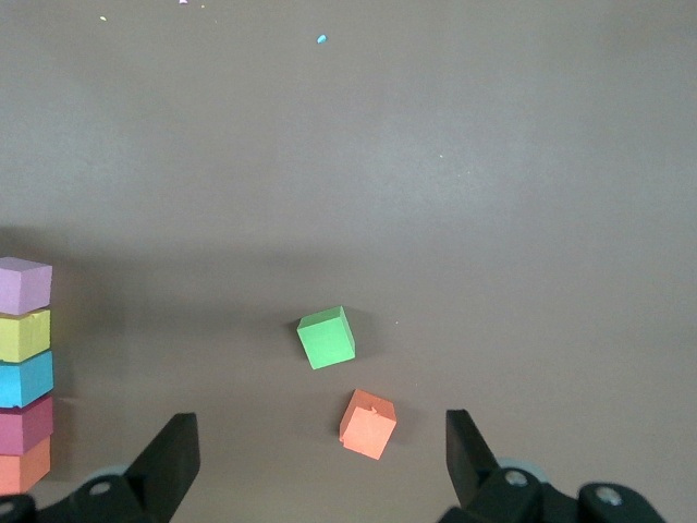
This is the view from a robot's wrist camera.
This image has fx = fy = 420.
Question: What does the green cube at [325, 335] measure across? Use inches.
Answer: 2.5 inches

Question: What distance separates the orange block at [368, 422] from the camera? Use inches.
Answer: 22.3 inches

